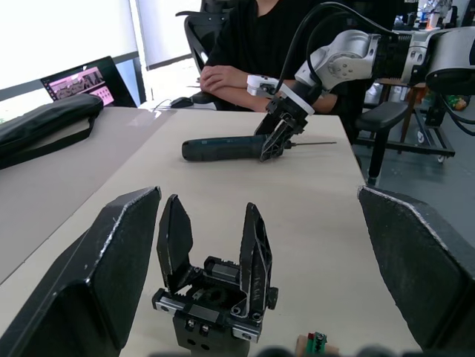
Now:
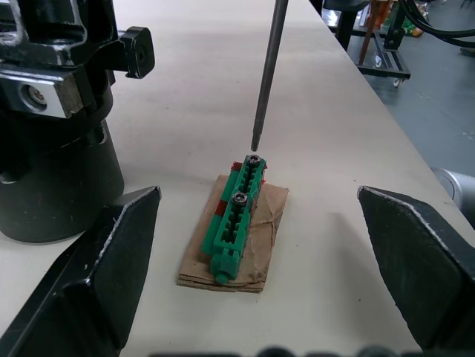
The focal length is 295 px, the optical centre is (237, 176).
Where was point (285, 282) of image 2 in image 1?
out of view
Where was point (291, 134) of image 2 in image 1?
[339, 305]
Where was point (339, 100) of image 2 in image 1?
[370, 272]
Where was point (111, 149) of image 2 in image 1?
hidden
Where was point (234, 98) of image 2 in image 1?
[302, 268]
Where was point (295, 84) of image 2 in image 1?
[341, 254]
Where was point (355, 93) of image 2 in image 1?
hidden
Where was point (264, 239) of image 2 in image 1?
out of view
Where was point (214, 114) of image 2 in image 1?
[292, 283]
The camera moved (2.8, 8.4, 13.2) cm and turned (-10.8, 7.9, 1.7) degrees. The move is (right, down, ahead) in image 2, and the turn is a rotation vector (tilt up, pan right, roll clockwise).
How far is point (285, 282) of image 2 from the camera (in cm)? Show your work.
Same point in image 1: out of view, so can't triangulate
Estimated depth ≈ 9.4 cm
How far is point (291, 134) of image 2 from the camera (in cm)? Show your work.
Same point in image 1: (339, 305)
Lens distortion: small
Corrected for the turn = (339, 305) rotated by (10.8, -7.9, -1.7) degrees = (293, 238)
Disparity in y = 238 − 134 = 104 px
Pixels from centre = 238 − 176 = 62 px
Depth = (focal length × move down − pixels from centre × move ahead) / disparity = (295 × 8.4 − 62 × 13.2) / 104 = (2478 − 818.4) / 104 = 1659.6 / 104 = 16.0 cm
